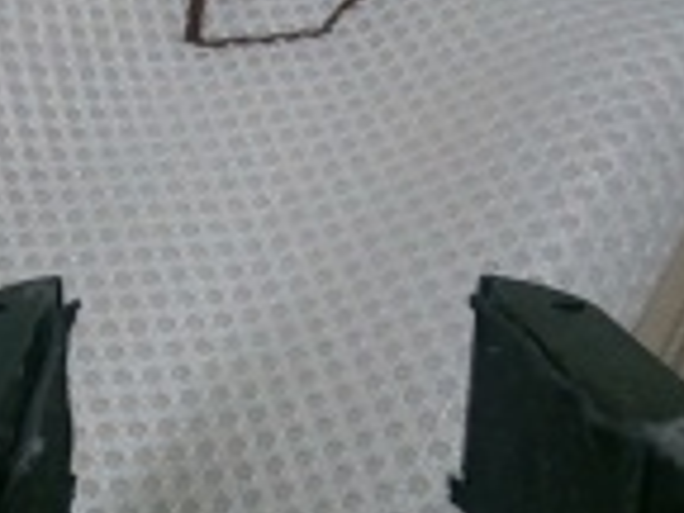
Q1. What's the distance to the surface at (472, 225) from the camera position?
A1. Along the camera's viewing axis, the surface at (472, 225) is 176 mm out.

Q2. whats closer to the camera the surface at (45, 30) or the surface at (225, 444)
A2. Between the surface at (45, 30) and the surface at (225, 444), the one that comes first in depth is the surface at (225, 444).

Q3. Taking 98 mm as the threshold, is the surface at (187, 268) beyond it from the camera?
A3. Yes.

